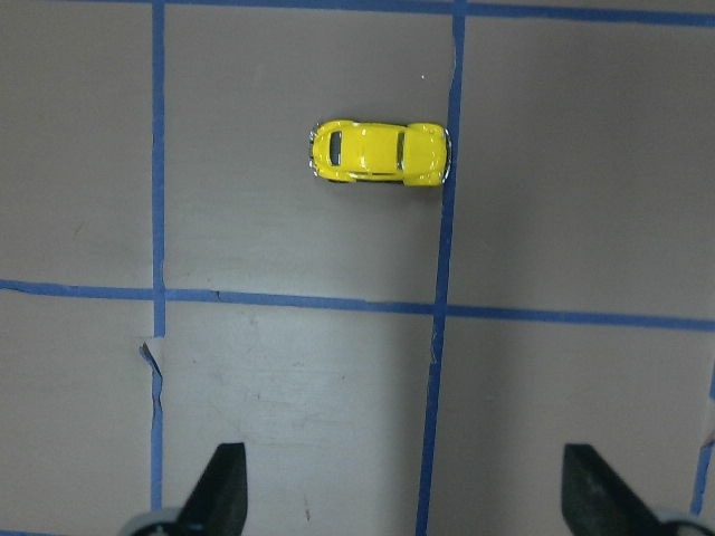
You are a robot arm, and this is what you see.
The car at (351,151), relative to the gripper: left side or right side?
Left.
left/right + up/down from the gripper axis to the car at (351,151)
0.8 in to the left; 4.8 in up.
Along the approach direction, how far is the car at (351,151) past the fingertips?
9.9 in.
